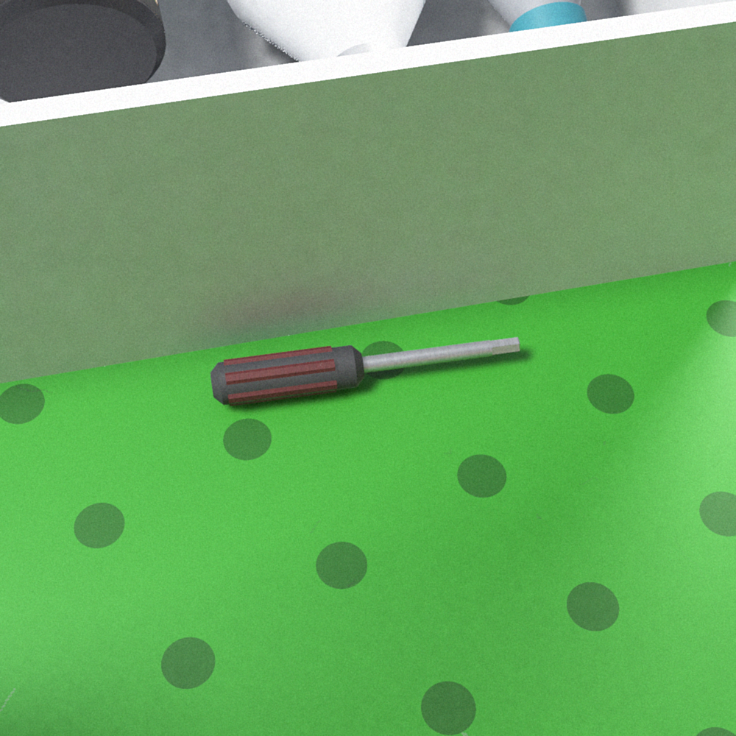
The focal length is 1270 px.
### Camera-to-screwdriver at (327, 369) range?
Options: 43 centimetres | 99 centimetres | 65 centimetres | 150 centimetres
43 centimetres

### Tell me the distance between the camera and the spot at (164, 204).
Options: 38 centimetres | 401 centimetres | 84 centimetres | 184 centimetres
38 centimetres

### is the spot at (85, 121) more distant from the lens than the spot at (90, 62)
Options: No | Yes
No

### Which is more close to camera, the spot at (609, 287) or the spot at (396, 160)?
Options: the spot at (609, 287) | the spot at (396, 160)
the spot at (396, 160)

